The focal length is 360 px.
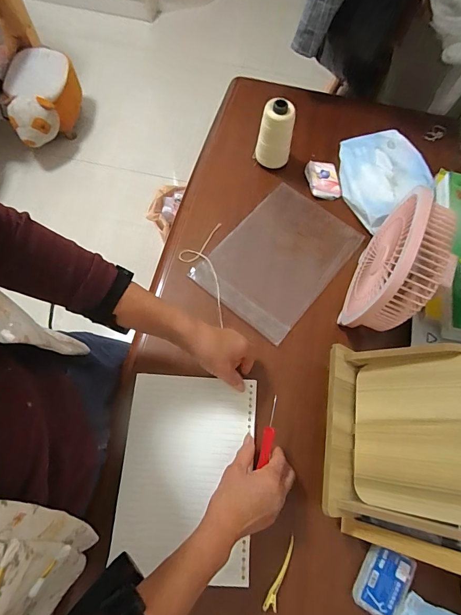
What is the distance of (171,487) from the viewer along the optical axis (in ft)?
1.538

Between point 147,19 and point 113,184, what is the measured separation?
1256mm

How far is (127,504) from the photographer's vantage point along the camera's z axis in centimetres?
45.3

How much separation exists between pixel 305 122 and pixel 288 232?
30.8 centimetres

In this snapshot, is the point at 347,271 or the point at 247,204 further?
the point at 247,204

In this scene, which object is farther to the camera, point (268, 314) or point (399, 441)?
point (268, 314)

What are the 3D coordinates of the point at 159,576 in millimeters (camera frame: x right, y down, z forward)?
(-68, 257, 329)

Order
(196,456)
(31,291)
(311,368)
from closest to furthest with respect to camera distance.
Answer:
(31,291) → (196,456) → (311,368)

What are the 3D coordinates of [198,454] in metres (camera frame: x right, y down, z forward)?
(-0.044, 0.205, 0.486)

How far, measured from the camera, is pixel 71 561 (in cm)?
36.8

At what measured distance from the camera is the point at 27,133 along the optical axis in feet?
5.333

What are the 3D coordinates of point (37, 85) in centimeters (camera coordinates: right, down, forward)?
(-86.4, -98.9, 166.8)

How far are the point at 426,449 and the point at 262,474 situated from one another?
0.185 meters

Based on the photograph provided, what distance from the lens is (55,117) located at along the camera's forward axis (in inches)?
63.53

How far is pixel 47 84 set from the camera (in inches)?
66.97

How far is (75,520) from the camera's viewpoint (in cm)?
33.2

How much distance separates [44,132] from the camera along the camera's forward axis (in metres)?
1.620

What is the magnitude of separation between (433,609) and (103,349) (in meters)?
0.571

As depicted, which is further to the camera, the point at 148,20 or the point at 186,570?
the point at 148,20

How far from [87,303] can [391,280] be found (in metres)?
0.349

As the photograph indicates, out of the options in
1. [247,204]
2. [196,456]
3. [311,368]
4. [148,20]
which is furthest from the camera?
[148,20]

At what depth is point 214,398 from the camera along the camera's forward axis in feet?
1.683

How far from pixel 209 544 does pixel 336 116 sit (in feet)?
2.641
